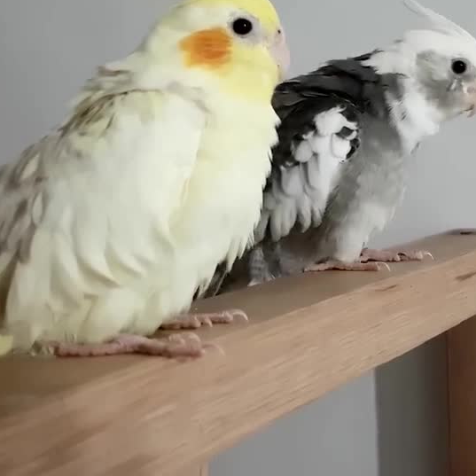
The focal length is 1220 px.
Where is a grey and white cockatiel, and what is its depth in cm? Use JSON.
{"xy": [355, 150], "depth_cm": 48.0}
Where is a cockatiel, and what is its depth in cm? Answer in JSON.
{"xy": [115, 198], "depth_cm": 34.1}
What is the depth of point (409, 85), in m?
0.51
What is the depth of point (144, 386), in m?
0.29
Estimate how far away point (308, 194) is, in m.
0.47
